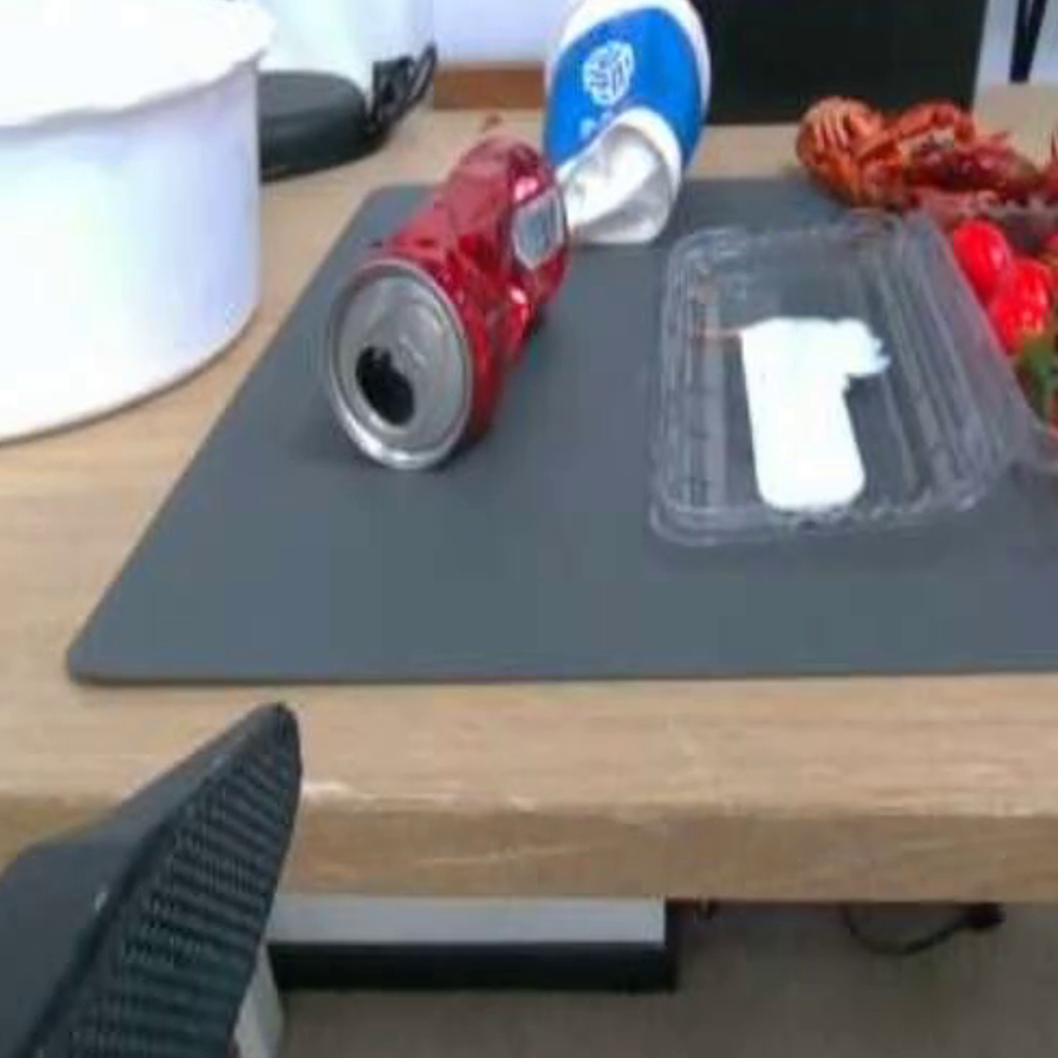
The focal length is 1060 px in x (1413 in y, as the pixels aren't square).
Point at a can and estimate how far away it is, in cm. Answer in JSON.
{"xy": [428, 324], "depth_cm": 34.5}
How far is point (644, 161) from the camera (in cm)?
50.8
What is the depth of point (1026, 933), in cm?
126.4
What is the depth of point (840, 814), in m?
0.240
